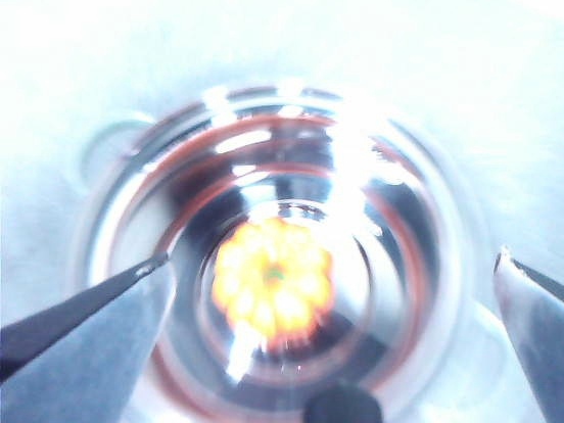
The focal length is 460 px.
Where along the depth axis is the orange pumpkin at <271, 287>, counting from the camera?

27.6 cm

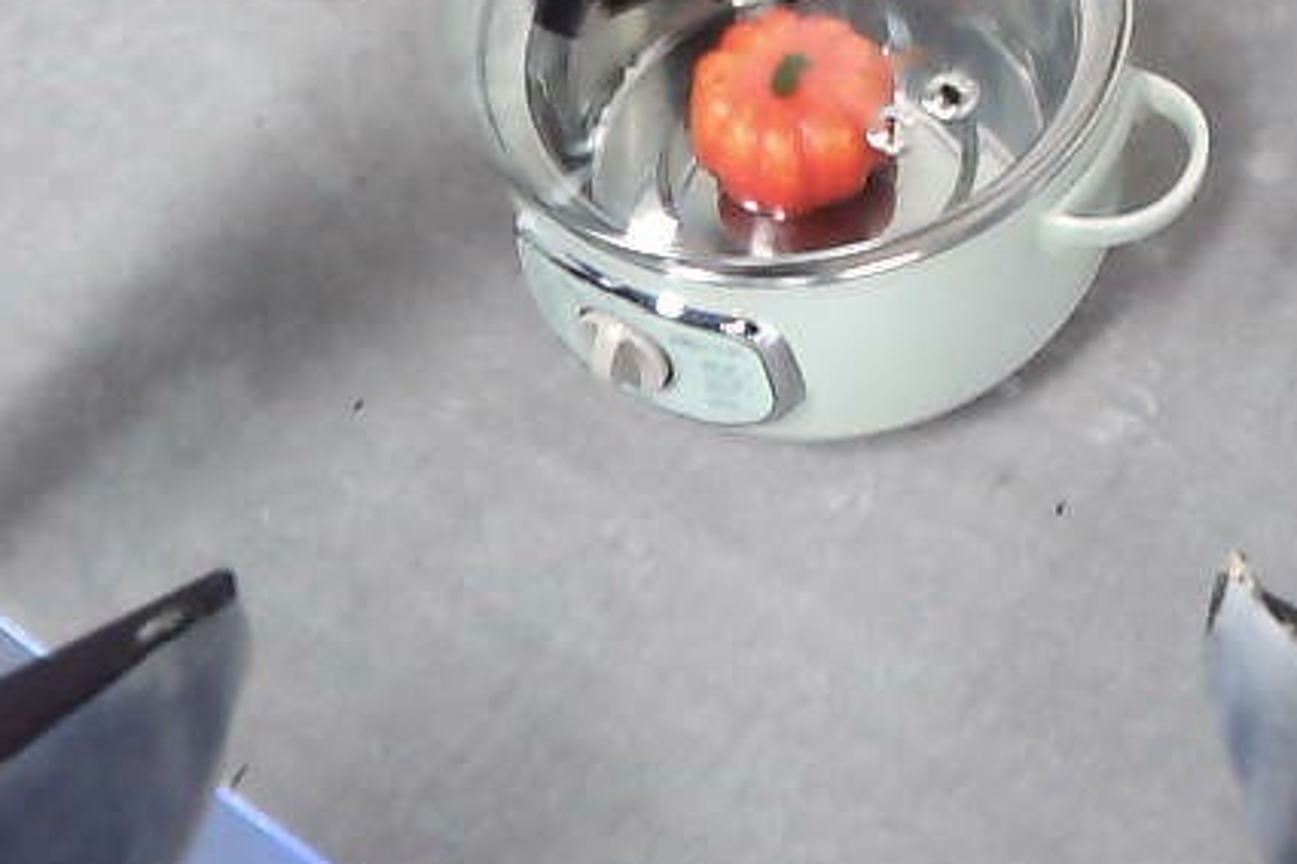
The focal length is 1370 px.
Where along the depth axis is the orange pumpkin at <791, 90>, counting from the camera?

50.6 cm

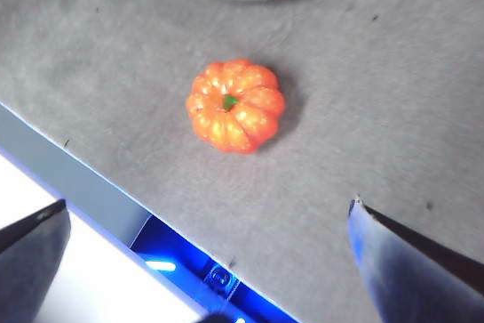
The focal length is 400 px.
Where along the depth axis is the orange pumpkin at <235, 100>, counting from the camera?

32.7 cm

